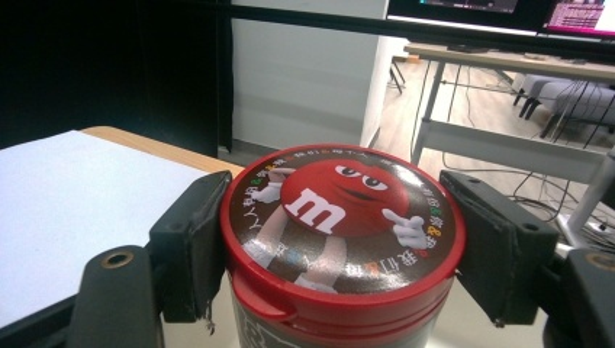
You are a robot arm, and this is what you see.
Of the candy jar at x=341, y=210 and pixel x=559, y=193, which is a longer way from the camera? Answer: pixel x=559, y=193
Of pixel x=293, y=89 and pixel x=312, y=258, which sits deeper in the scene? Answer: pixel x=293, y=89
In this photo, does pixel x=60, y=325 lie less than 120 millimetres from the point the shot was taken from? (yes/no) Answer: yes
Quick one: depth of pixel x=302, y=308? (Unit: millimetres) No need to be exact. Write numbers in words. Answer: fifty-eight millimetres
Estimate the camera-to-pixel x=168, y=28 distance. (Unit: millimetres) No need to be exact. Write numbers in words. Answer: one thousand one hundred seventy-four millimetres
